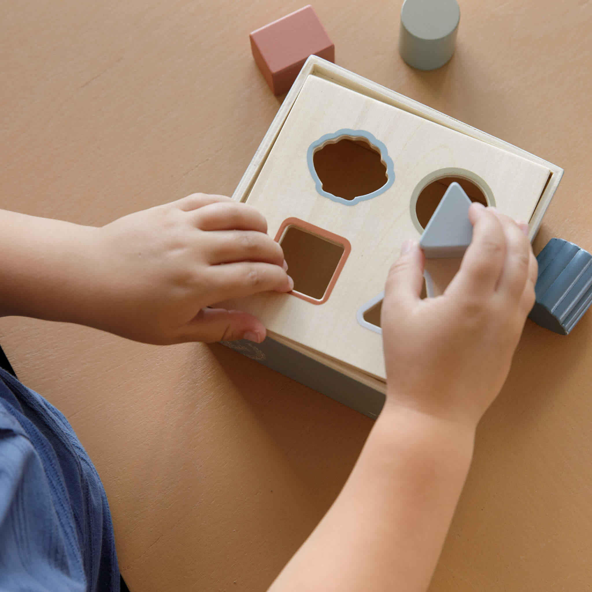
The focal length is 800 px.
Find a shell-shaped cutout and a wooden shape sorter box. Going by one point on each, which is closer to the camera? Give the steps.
Shell-shaped cutout: pixel (350, 166), depth ~ 47.0 cm
Wooden shape sorter box: pixel (369, 213), depth ~ 39.8 cm
Compare the depths: 39.8 < 47.0
Answer: wooden shape sorter box
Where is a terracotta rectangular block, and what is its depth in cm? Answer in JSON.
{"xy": [289, 46], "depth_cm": 46.8}
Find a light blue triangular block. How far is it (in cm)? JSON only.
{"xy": [449, 226], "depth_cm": 36.6}
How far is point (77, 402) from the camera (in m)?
0.462
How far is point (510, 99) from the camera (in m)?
0.478
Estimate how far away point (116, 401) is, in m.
0.461
